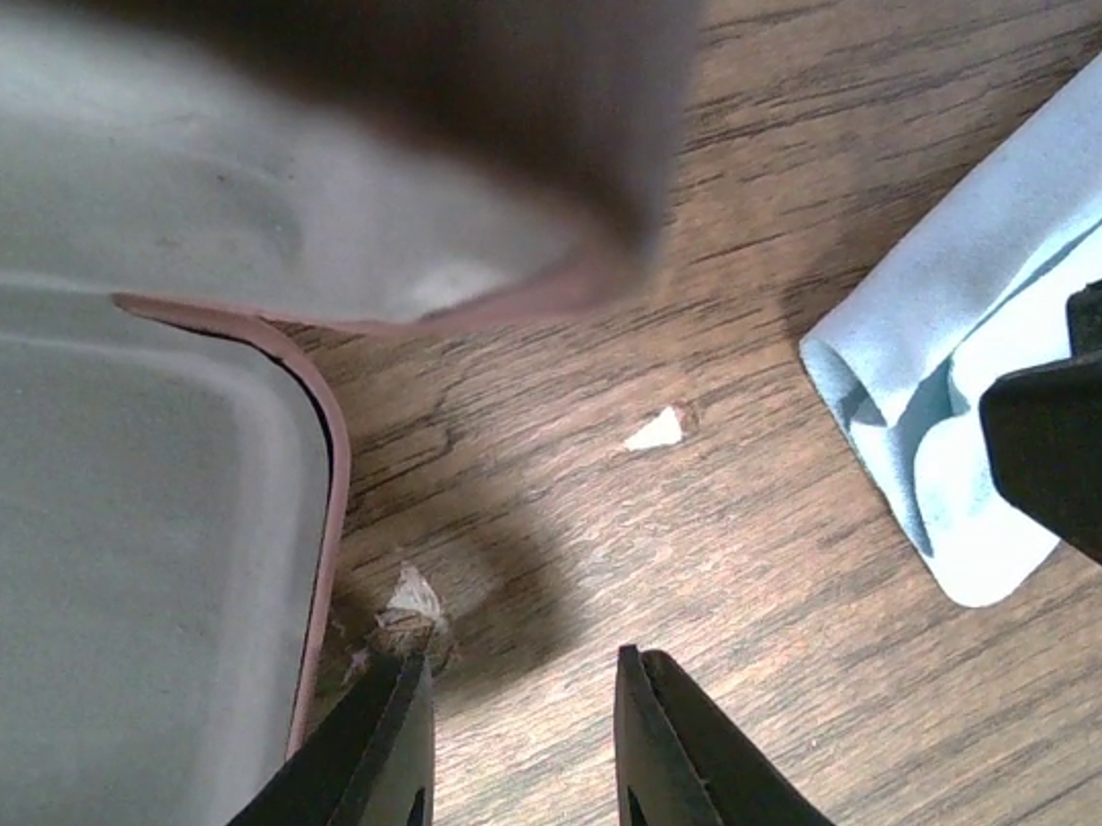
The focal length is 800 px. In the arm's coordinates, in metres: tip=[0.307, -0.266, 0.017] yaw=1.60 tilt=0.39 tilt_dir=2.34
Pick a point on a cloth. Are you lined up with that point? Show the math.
Cloth: at (1066, 209)
Going straight down, the gripper lands at: (504, 660)
Error right in the picture: about 0.078 m
Error up in the picture: about 0.057 m
Picture right, in the arm's axes = (cos(yaw), sin(yaw)) = (cos(1.60), sin(1.60)) = (-0.029, 1.000)
Picture up, in the arm's axes = (-sin(yaw), cos(yaw)) = (-1.000, -0.029)
Move = error right * picture right + error up * picture up = 0.078 * (-0.029, 1.000) + 0.057 * (-1.000, -0.029) = (-0.059, 0.076) m
Goal = tip + move = (0.307, -0.266) + (-0.059, 0.076) = (0.248, -0.190) m
Length of the move = sqrt((-0.059)^2 + 0.076^2) = 0.096 m
Lined up (within 0.02 m)? 0.096 >= 0.02, so no
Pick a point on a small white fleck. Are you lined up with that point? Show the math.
Small white fleck: at (661, 430)
Going straight down, the gripper lands at: (504, 660)
Error right in the picture: about 0.021 m
Error up in the picture: about 0.029 m
Picture right, in the arm's axes = (cos(yaw), sin(yaw)) = (cos(1.60), sin(1.60)) = (-0.029, 1.000)
Picture up, in the arm's axes = (-sin(yaw), cos(yaw)) = (-1.000, -0.029)
Move = error right * picture right + error up * picture up = 0.021 * (-0.029, 1.000) + 0.029 * (-1.000, -0.029) = (-0.030, 0.020) m
Goal = tip + move = (0.307, -0.266) + (-0.030, 0.020) = (0.277, -0.246) m
Length of the move = sqrt((-0.030)^2 + 0.020^2) = 0.036 m
Lined up (within 0.02 m)? 0.036 >= 0.02, so no
